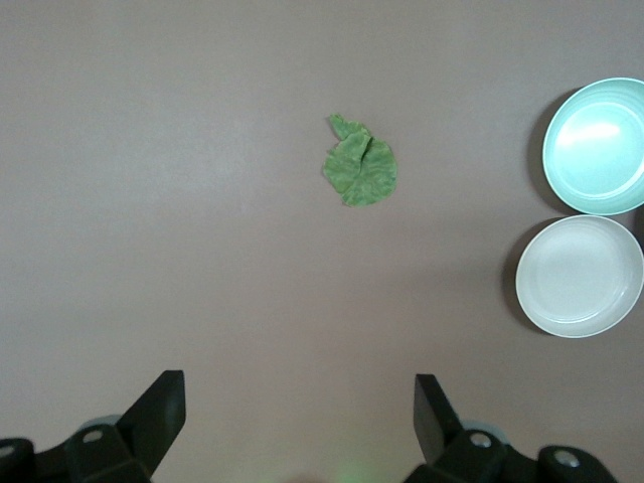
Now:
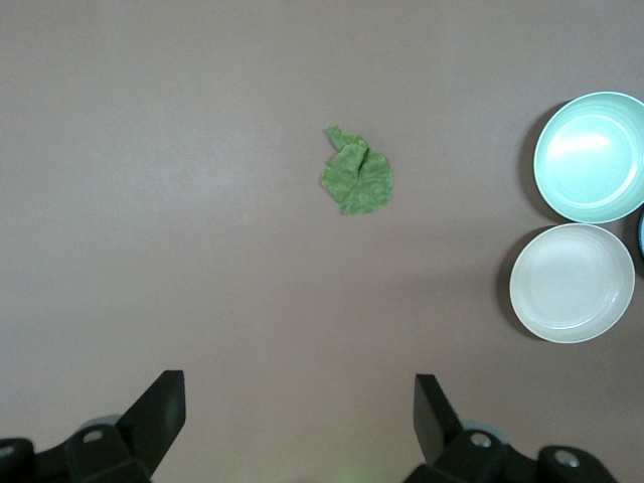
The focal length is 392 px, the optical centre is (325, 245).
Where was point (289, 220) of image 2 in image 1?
[289, 211]
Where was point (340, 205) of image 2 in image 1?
[342, 196]
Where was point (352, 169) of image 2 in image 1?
[355, 158]
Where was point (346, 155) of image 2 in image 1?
[350, 144]
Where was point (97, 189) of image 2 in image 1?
[92, 179]
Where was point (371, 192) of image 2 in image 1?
[374, 182]
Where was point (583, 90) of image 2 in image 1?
[595, 76]
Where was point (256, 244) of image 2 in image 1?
[255, 235]
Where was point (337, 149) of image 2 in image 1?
[339, 137]
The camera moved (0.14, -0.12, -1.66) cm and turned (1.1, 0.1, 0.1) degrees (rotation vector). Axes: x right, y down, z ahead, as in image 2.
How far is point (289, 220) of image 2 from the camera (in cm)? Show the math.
Same point in image 1: (289, 211)
Lens distortion: small
With the camera's turn undone = (289, 211) rotated by (-1.1, -0.1, -0.1) degrees = (288, 219)
Parallax in x = 288 − 289 = -1 px, too small to triangulate
Estimated depth ≈ 64.0 cm
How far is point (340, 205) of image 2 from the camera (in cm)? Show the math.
Same point in image 1: (342, 196)
Lens distortion: small
With the camera's turn undone = (342, 196) rotated by (-1.1, -0.1, -0.1) degrees = (341, 204)
Parallax in x = 341 − 340 = 1 px, too small to triangulate
Estimated depth ≈ 63.4 cm
